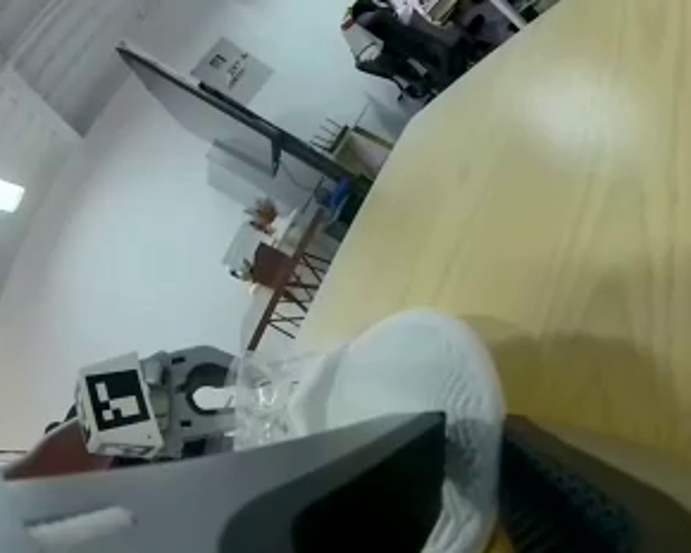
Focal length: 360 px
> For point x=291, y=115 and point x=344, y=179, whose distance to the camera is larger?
point x=291, y=115
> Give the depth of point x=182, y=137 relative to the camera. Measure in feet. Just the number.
10.3
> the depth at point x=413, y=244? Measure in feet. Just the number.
1.1
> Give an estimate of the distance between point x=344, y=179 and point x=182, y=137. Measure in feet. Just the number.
6.6
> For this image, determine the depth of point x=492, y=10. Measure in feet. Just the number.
6.7
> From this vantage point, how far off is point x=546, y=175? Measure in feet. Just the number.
0.6
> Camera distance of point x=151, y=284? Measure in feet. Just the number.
10.1
